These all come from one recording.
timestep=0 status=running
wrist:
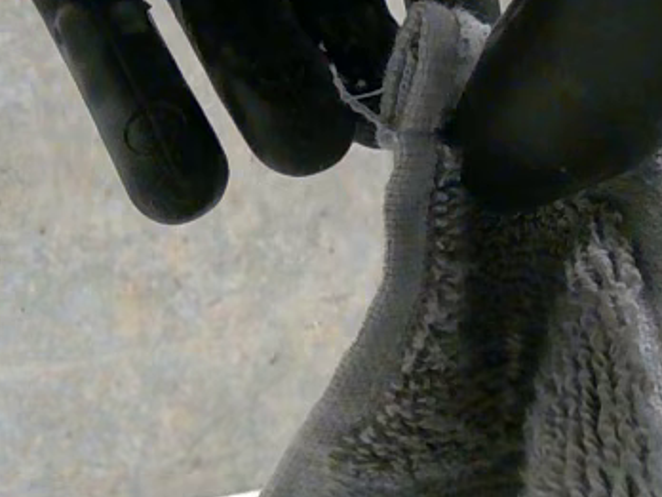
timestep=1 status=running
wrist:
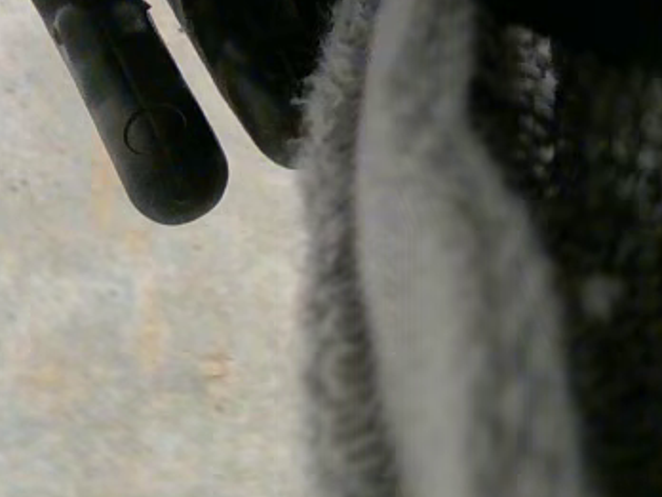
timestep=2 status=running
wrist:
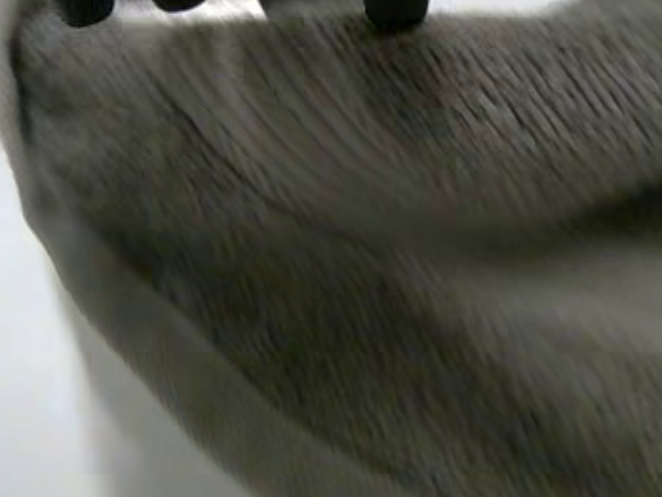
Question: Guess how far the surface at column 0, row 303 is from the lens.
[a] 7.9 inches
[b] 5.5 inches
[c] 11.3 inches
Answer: c

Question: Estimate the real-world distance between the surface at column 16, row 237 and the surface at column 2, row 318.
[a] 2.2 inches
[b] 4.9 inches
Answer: a

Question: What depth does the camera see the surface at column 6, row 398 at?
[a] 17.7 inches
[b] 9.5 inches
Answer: b

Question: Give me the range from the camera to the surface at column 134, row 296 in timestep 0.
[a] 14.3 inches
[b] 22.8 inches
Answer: b

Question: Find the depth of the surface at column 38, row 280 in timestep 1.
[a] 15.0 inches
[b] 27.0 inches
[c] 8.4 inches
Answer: b

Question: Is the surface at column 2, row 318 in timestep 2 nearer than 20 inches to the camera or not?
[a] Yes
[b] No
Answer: a

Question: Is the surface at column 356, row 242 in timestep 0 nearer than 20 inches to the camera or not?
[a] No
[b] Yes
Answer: a

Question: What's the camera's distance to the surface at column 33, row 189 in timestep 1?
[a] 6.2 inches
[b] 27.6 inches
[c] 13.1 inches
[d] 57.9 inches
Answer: b

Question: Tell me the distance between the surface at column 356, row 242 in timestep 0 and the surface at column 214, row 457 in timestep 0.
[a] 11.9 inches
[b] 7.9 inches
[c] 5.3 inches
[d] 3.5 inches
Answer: b

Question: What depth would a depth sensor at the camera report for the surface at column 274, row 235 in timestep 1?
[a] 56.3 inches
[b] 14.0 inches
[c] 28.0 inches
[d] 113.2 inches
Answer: c

